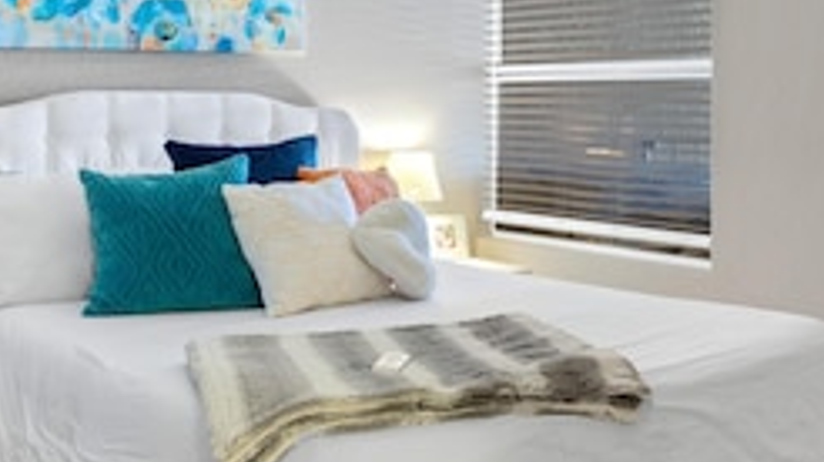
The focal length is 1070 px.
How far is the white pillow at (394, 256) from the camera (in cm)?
281.1
